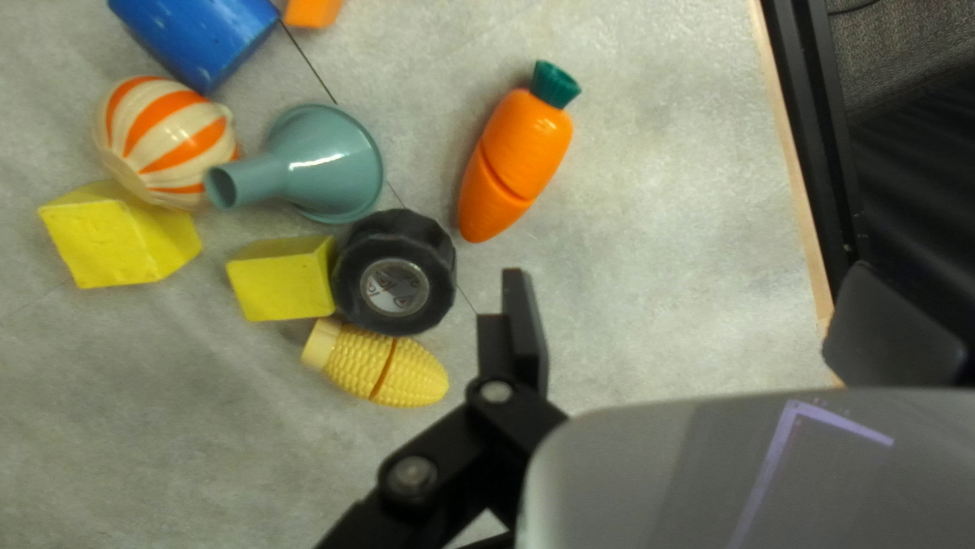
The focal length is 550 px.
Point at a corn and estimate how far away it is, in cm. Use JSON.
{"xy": [377, 365], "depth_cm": 26.7}
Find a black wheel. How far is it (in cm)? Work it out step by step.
Location: (394, 272)
Endpoints: (374, 330), (423, 216)
Apparent span = sqrt((423 - 374)^2 + (330 - 216)^2) = 124 px
Real span: about 5.8 cm
Depth = focal length * real span / apparent span = 550 * 5.8 / 124 = 25.7 cm
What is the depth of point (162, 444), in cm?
33.7
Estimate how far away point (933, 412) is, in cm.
7.9
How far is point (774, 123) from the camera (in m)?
0.242
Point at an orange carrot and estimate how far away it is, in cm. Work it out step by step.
Location: (517, 163)
Endpoints: (472, 242), (561, 69)
Apparent span = sqrt((561 - 472)^2 + (242 - 69)^2) = 195 px
Real span: about 8.0 cm
Depth = focal length * real span / apparent span = 550 * 8.0 / 195 = 22.6 cm
